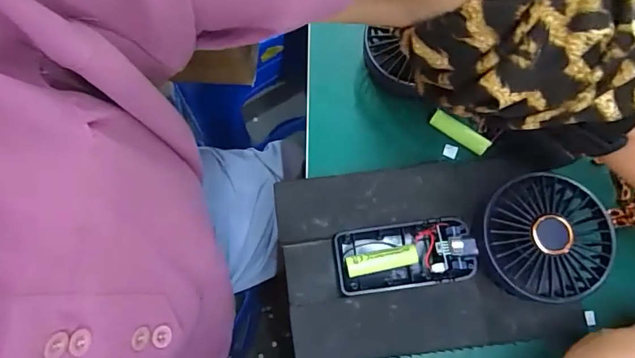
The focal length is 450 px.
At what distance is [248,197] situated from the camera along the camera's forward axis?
1.808ft

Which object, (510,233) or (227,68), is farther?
(227,68)

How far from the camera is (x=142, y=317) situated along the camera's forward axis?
0.802 ft

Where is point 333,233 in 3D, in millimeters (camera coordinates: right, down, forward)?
(11, 39, 326)

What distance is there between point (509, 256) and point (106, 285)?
0.796ft

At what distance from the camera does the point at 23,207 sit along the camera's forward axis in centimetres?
17.6

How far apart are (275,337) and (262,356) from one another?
51mm

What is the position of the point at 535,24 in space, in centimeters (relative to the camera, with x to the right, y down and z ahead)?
(9.6, -6.8, 19.7)

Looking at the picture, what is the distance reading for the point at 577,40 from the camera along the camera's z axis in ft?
0.650

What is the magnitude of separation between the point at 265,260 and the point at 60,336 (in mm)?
393

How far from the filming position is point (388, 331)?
12.27 inches

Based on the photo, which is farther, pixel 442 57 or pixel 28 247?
pixel 442 57

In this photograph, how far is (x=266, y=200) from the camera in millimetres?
566

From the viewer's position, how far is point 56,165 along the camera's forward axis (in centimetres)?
18.2

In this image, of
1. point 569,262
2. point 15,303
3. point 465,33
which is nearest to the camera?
point 15,303

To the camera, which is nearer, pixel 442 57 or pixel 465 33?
pixel 465 33

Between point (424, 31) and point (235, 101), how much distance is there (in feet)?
1.646

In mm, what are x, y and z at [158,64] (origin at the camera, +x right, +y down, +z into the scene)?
(-77, -55, 215)

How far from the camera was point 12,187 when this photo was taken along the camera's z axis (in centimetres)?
17.0

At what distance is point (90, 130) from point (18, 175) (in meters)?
0.033

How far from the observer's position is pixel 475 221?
0.322m

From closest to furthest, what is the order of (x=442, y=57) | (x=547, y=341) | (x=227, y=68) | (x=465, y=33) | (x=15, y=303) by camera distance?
1. (x=15, y=303)
2. (x=465, y=33)
3. (x=442, y=57)
4. (x=547, y=341)
5. (x=227, y=68)

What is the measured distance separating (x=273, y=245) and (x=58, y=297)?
39.4cm
